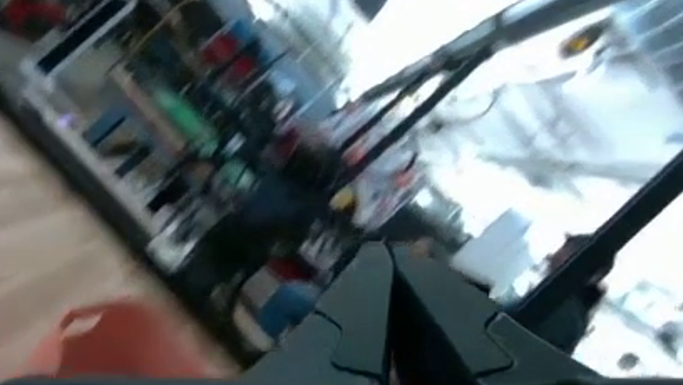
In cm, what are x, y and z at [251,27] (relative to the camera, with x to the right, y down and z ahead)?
(-77.5, -142.9, 464.9)

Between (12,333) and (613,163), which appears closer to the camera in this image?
(12,333)

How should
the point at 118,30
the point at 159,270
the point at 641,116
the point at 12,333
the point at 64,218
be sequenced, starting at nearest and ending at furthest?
1. the point at 12,333
2. the point at 64,218
3. the point at 159,270
4. the point at 641,116
5. the point at 118,30

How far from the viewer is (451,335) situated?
6.9 centimetres

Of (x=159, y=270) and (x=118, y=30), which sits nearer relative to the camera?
(x=159, y=270)

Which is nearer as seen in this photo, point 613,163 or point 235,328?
point 235,328

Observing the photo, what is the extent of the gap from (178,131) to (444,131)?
3195mm

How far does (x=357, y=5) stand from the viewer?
445.2 centimetres

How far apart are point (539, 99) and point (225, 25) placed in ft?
8.74

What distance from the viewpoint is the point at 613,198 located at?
3.83 metres

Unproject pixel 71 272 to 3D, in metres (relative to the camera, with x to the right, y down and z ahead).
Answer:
(-0.280, 0.082, 0.564)

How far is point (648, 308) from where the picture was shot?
3957 mm

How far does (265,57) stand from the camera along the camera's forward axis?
4649 mm

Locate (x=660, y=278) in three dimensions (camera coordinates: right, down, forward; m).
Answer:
(2.237, 0.603, 3.782)

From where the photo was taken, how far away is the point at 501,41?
2.71 m

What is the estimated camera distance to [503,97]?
4279 millimetres

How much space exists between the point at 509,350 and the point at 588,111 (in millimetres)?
3920

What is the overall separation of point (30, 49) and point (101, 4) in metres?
0.68

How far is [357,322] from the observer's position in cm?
7.1

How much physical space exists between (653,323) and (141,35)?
182.44 inches

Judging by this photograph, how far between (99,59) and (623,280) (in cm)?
453.3

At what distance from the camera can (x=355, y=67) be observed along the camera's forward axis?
4.67 metres

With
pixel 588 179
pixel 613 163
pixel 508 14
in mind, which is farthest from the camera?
pixel 588 179
